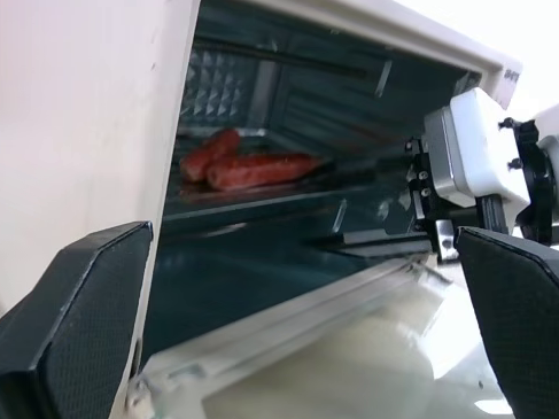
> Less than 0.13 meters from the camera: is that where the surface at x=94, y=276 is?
Yes
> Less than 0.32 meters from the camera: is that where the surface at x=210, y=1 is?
Yes
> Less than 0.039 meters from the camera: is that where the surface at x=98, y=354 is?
No
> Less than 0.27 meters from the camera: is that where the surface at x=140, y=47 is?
Yes
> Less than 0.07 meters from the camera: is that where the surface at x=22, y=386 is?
Yes
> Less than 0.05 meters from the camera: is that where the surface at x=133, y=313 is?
No
